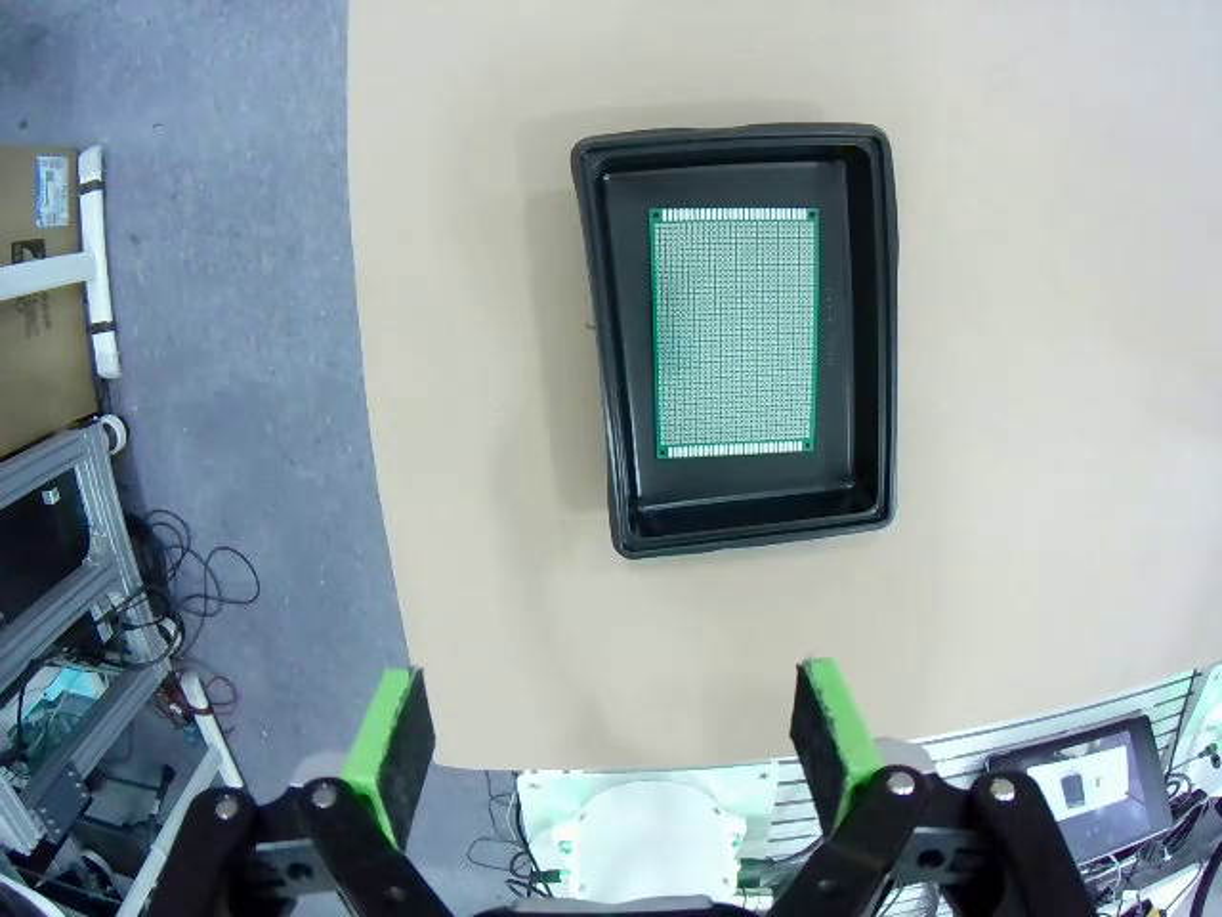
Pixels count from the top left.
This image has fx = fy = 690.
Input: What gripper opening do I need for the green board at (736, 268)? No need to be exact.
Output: 78 mm
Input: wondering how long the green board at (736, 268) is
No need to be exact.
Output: 119 mm
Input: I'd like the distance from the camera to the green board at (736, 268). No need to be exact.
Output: 305 mm
